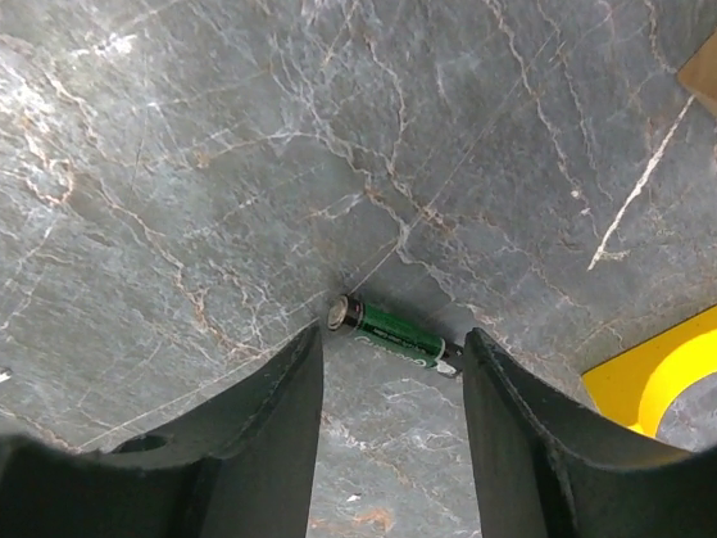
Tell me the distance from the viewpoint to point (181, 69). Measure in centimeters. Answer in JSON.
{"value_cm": 10.5}
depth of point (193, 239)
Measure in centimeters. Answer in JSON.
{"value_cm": 12.8}
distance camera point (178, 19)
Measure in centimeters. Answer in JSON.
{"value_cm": 10.0}
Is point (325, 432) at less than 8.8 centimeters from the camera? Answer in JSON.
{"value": false}
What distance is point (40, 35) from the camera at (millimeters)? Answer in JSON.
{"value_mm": 99}
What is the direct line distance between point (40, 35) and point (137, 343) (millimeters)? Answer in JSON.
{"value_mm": 75}
